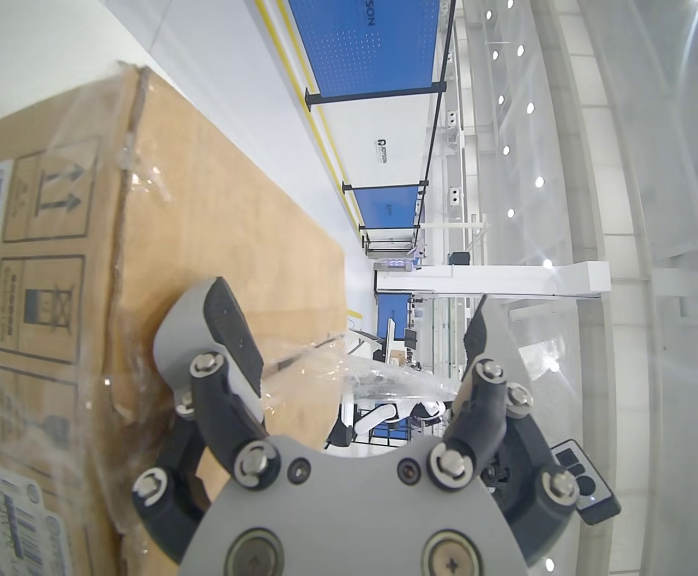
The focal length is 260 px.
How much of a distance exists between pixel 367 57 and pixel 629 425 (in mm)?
6751

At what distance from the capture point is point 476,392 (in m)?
0.077

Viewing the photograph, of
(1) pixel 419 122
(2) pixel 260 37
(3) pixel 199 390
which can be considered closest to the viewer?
(3) pixel 199 390

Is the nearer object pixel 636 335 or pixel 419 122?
pixel 419 122

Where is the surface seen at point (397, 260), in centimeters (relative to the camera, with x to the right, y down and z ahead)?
(99.9, -65.3, 617.8)

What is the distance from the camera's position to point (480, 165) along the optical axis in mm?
7182

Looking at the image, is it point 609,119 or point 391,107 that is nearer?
point 391,107

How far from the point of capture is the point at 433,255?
7034 millimetres

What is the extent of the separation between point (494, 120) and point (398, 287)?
18.053ft

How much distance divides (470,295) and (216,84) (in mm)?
6603

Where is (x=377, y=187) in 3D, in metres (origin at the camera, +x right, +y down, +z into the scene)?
(0.291, -1.334, 3.442)

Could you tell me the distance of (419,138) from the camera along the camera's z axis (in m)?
2.564

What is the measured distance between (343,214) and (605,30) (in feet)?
25.569

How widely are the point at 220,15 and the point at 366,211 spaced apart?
3.106m

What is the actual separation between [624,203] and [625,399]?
12.530ft

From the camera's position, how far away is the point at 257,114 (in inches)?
58.07

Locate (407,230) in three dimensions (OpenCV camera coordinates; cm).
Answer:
(95.9, -105.2, 476.4)

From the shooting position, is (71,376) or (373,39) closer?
(71,376)

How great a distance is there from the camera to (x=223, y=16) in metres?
1.138

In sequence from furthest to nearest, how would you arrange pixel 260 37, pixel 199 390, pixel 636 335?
pixel 636 335, pixel 260 37, pixel 199 390

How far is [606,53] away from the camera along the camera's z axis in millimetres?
5049

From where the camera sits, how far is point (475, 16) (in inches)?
262.61

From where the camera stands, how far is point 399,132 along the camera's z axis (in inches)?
99.11
